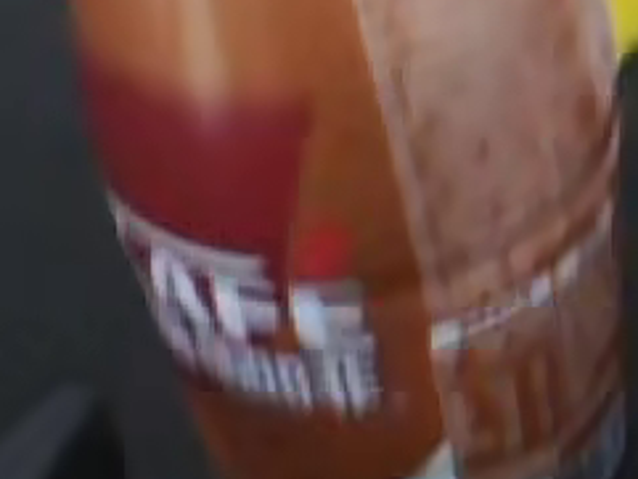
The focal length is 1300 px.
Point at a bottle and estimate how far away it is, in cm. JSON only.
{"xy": [342, 14], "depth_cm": 10.7}
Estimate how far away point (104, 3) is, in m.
0.11
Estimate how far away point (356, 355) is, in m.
0.13
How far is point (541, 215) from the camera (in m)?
0.13
